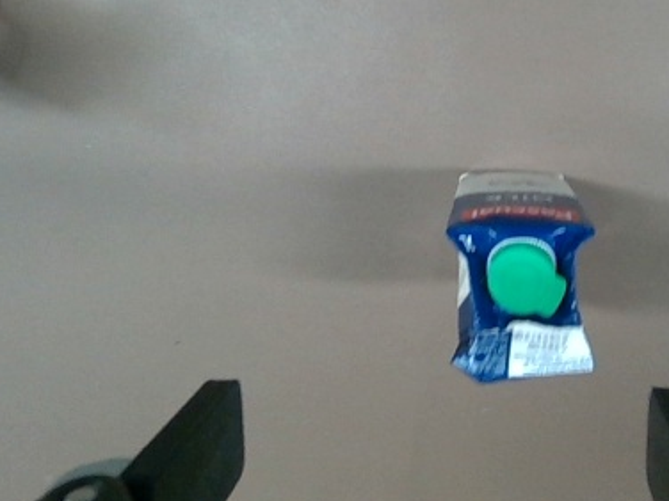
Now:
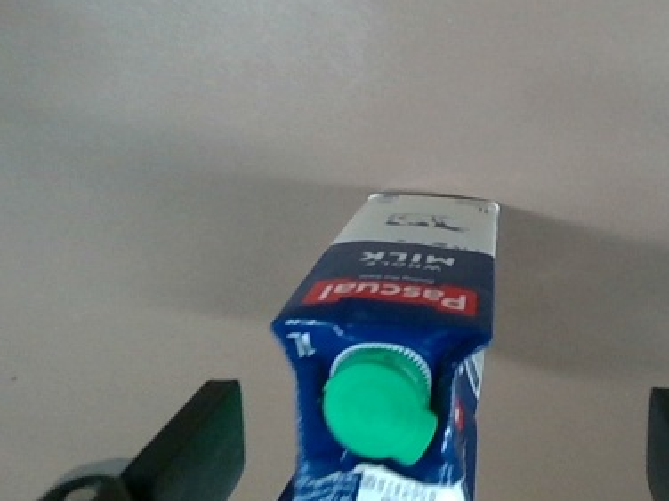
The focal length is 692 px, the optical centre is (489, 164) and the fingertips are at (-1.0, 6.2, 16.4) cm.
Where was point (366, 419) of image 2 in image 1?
[517, 287]
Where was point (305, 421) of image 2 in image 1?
[473, 293]
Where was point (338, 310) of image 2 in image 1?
[488, 221]
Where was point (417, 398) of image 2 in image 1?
[550, 269]
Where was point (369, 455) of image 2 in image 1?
[520, 313]
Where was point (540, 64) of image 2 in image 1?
[588, 67]
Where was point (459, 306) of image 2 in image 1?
[568, 217]
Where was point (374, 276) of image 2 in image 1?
[504, 203]
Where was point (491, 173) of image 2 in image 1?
[556, 152]
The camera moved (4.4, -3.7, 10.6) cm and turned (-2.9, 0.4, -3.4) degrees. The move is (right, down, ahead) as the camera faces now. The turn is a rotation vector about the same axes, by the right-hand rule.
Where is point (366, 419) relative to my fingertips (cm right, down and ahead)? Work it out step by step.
Same point in image 1: (517, 287)
Lens distortion: small
Without the rotation = (517, 287) rotated by (2.9, -0.4, 3.4) degrees = (506, 252)
Parallax in y = 252 - 419 = -167 px
Pixels from centre = 252 - 164 = 88 px
Depth = (focal length · move down - pixels from centre · move ahead) / parallax = (692 · (-3.7) - 88 · 10.6) / (-167) = (-2560.4 - 932.8) / (-167) = -3493.2 / (-167) = 20.9 cm
Right of the camera = (x - centre x) · depth / focal length = (366 - 489) · 20.9 / 692 = -3.7 cm
Down from the camera = (y - centre y) · depth / focal length = (419 - 164) · 20.9 / 692 = 7.7 cm
From the fingertips = (right, down, depth) - fingertips = (-3.7, 7.7, 20.9) - (-1.0, 6.2, 16.4) = (-2.7, 1.5, 4.5) cm
If I closed now, would that point be between the fingertips? no
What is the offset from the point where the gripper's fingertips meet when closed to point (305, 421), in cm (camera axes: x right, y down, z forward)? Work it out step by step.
Same point in image 1: (473, 293)
Lens distortion: small
Without the rotation = (473, 293) rotated by (2.9, -0.4, 3.4) degrees = (462, 256)
Parallax in y = 256 - 421 = -165 px
Pixels from centre = 256 - 164 = 92 px
Depth = (focal length · move down - pixels from centre · move ahead) / parallax = (692 · (-3.7) - 92 · 10.6) / (-165) = (-2560.4 - 975.2) / (-165) = -3535.6 / (-165) = 21.4 cm
Right of the camera = (x - centre x) · depth / focal length = (305 - 489) · 21.4 / 692 = -5.7 cm
Down from the camera = (y - centre y) · depth / focal length = (421 - 164) · 21.4 / 692 = 7.9 cm
From the fingertips = (right, down, depth) - fingertips = (-5.7, 7.9, 21.4) - (-1.0, 6.2, 16.4) = (-4.7, 1.7, 5.0) cm
If I closed now, would that point be between the fingertips? no
